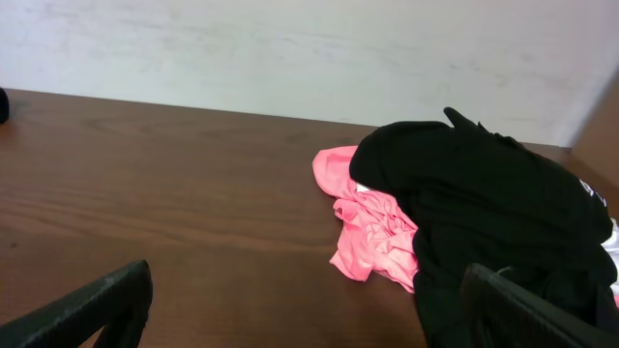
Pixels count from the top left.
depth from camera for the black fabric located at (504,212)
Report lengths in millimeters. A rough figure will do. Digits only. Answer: 280
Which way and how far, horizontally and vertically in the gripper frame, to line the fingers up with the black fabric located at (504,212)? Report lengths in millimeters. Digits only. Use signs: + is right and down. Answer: 177, 78
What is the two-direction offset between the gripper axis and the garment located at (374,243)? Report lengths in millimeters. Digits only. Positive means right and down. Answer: 67, 123
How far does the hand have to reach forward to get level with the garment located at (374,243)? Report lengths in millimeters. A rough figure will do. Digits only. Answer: 184
